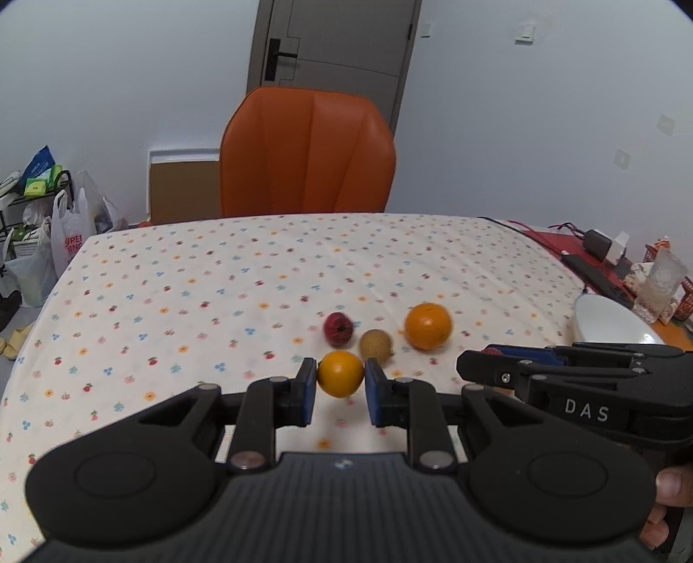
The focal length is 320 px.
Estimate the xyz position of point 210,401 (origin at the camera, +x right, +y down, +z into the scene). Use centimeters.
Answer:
(-4.0, 3.4, 8.7)

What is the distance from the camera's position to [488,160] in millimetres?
1167

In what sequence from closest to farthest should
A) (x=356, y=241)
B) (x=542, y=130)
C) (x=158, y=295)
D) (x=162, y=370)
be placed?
(x=162, y=370)
(x=158, y=295)
(x=356, y=241)
(x=542, y=130)

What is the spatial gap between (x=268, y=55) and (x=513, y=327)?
1674mm

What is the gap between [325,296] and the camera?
29.9 centimetres

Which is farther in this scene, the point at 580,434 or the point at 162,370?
the point at 162,370

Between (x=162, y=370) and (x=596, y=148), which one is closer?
(x=162, y=370)

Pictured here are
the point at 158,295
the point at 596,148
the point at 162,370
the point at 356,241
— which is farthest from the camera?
the point at 596,148

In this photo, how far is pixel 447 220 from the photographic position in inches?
20.28

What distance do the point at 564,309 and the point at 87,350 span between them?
1.700 ft

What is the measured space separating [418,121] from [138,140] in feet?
4.977

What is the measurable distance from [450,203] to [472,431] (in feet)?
4.940

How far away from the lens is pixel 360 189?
2.915ft

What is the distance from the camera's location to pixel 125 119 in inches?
47.50

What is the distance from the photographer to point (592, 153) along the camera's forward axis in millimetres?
725

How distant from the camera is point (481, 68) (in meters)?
1.067

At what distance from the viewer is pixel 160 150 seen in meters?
1.392

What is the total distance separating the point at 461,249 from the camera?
431 mm

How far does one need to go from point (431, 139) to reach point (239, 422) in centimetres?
169.7

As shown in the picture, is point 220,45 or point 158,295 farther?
point 220,45

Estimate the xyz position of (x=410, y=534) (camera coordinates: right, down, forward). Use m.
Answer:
(0.011, 0.040, 0.040)

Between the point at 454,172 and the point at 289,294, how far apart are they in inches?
52.84

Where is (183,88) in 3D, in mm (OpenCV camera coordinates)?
(-804, -1016, 1249)
